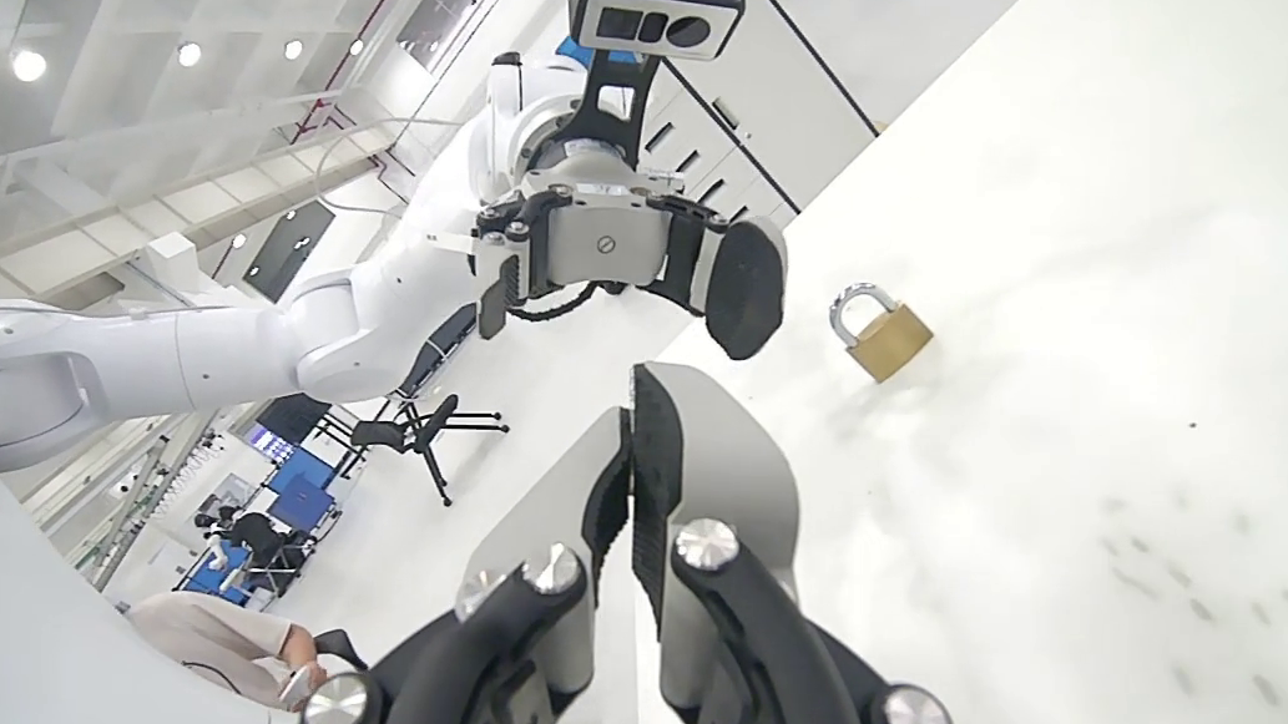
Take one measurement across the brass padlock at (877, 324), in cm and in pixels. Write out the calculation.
Physical size ≈ 4.1 cm
Endpoints: (849, 353), (899, 303)
Size in pixels = √((899 - 849)² + (353 - 303)²) = 71 px
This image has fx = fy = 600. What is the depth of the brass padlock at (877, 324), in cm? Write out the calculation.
Depth = focal length · physical size / size in pixels = 600 · 4.1 / 71 = 34.6 cm
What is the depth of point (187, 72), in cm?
433.7
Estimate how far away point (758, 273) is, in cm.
23.8
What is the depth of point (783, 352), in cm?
49.0
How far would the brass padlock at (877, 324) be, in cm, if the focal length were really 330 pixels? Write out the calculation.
Depth = focal length · physical size / size in pixels = 330 · 4.1 / 71 = 19.1 cm
